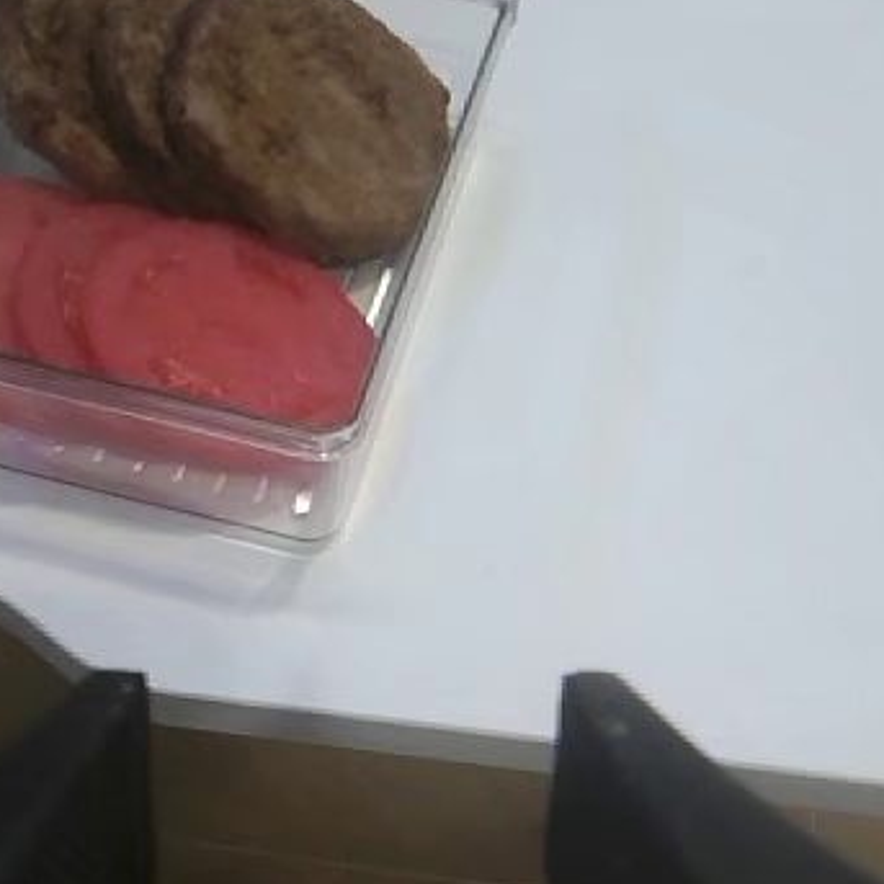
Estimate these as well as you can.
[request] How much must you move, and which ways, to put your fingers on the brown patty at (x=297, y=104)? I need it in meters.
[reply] Move the gripper 0.016 m left, 0.042 m up and 0.268 m forward.
